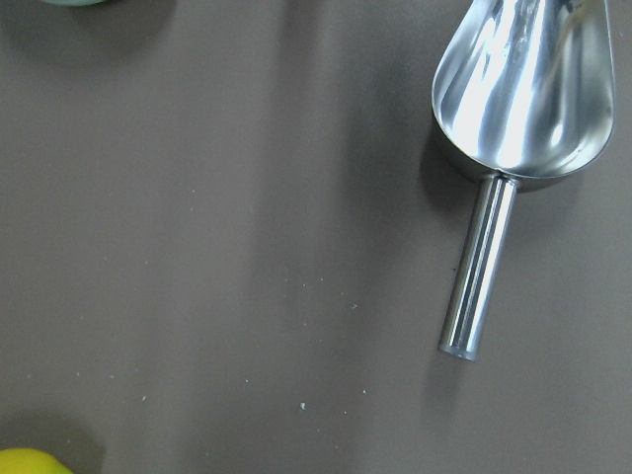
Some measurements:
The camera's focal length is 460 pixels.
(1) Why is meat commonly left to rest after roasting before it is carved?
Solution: Resting allows the meat to retain more of its juices when it is carved.
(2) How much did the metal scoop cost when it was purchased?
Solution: The purchase price of the scoop cannot be determined from the photo.
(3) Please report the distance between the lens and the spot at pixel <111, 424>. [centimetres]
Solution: 28.0
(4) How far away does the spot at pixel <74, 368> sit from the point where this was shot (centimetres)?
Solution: 28.7
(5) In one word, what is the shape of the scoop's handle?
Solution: Cylindrical
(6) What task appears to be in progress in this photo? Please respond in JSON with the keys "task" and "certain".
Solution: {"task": "unclear; possibly handling objects on a flat surface", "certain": false}
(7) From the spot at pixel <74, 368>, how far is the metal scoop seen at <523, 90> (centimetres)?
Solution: 32.3
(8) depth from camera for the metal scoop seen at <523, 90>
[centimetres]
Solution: 26.8
